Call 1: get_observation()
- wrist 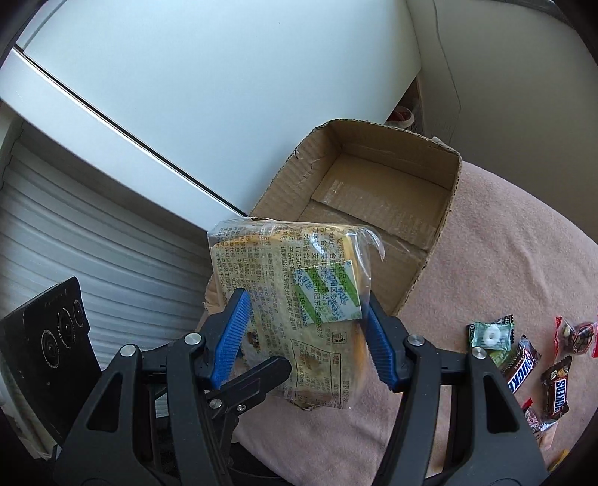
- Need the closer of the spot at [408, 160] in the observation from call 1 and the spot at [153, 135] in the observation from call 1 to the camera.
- the spot at [153, 135] in the observation from call 1
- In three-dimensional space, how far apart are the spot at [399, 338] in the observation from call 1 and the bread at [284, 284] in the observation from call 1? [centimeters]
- about 5.7 centimeters
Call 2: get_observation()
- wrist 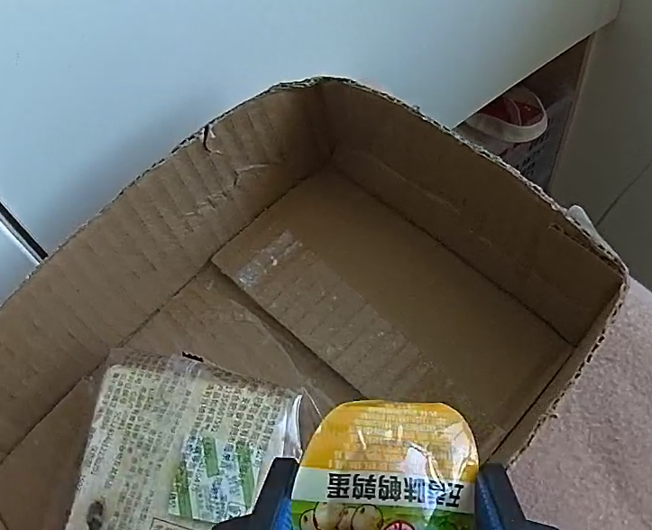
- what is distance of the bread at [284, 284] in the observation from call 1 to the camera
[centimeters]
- about 10.7 centimeters
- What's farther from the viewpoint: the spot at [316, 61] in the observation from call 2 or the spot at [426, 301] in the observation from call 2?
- the spot at [316, 61] in the observation from call 2
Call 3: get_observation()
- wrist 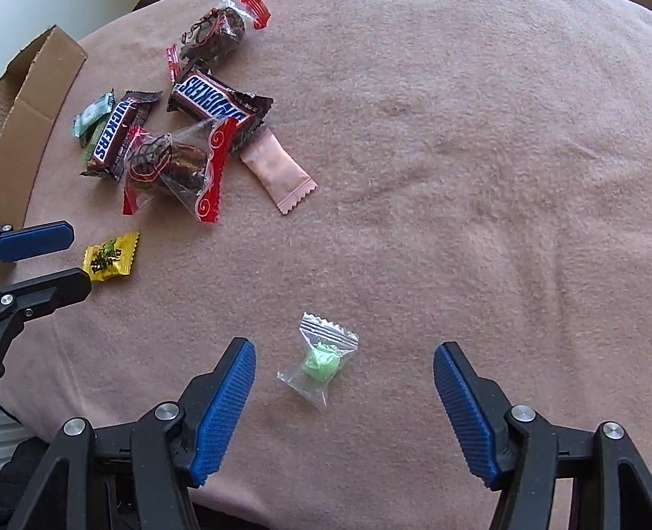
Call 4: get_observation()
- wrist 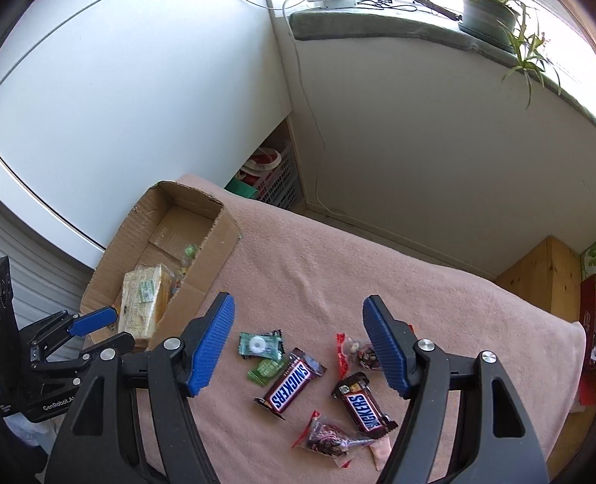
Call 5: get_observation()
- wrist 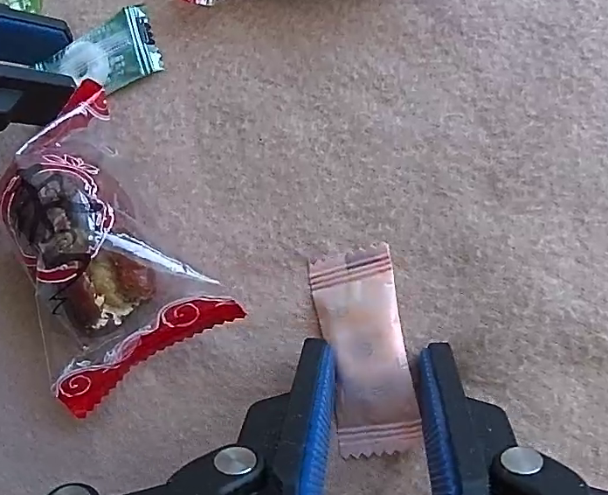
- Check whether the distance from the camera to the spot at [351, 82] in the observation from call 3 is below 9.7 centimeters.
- no
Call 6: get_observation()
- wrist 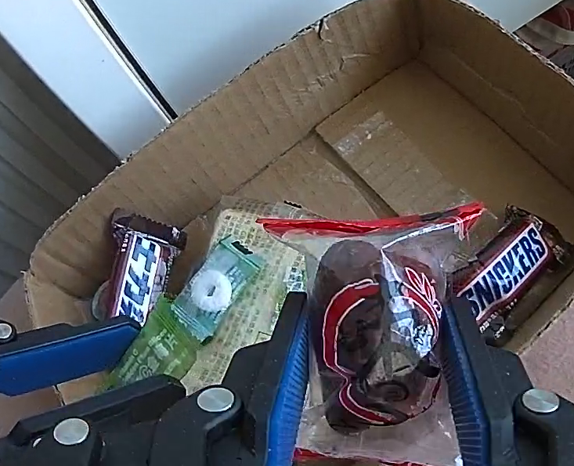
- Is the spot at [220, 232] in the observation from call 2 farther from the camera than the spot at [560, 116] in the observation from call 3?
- yes
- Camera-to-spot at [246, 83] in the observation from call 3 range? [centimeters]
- about 18.5 centimeters
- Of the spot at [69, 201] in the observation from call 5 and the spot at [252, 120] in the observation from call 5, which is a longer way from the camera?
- the spot at [252, 120] in the observation from call 5
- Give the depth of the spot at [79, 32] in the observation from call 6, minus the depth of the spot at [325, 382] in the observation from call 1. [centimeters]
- 9.5 centimeters
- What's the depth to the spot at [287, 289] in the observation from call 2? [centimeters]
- about 24.2 centimeters
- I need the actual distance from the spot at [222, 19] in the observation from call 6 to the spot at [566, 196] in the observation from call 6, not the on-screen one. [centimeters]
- about 20.9 centimeters
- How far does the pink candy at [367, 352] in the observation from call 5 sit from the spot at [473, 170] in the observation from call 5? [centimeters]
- about 5.1 centimeters
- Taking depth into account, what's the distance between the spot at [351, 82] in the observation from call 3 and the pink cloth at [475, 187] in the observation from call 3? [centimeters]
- about 9.0 centimeters
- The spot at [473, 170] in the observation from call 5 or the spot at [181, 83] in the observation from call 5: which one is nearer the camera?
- the spot at [473, 170] in the observation from call 5
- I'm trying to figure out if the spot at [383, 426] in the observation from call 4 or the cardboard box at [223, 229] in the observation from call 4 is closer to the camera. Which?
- the spot at [383, 426] in the observation from call 4
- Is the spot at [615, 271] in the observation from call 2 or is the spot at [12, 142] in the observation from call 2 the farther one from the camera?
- the spot at [12, 142] in the observation from call 2
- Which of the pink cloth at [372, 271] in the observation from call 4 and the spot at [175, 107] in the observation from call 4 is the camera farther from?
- the spot at [175, 107] in the observation from call 4
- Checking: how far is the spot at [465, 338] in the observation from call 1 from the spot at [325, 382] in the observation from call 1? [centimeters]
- about 14.6 centimeters
